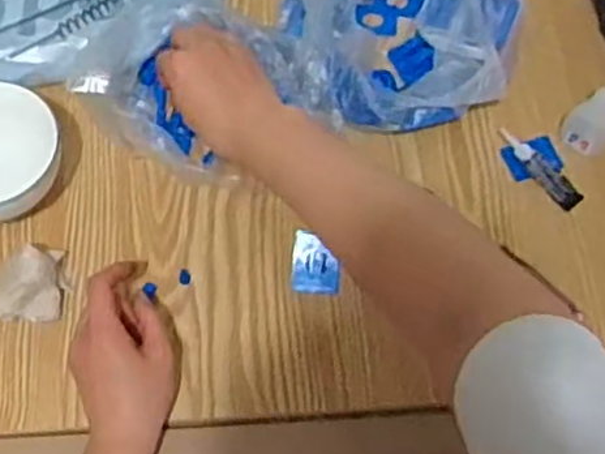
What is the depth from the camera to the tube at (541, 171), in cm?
64.7
